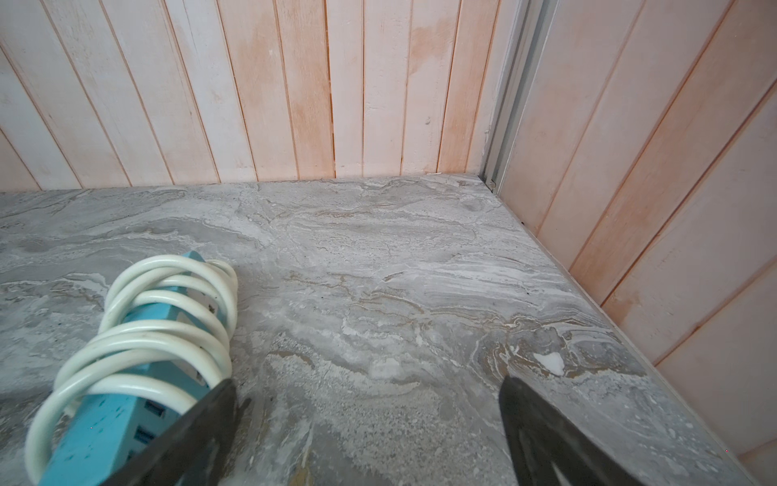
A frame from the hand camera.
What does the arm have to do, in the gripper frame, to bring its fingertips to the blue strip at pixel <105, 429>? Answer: left: 11.6 cm, then down: 3.3 cm, then forward: 0.7 cm
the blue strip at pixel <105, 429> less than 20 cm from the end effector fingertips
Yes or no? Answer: yes
